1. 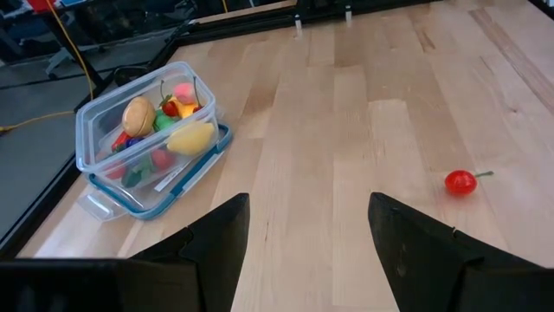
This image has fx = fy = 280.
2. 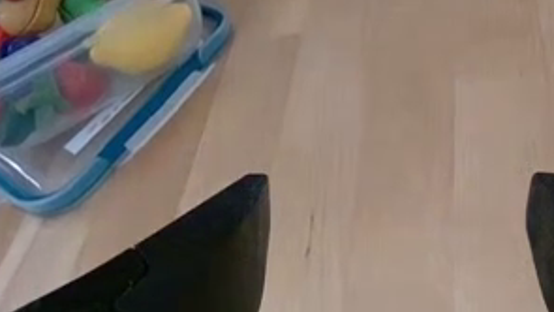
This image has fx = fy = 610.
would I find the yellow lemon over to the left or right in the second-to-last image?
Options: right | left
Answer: left
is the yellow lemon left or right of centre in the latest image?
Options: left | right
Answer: left
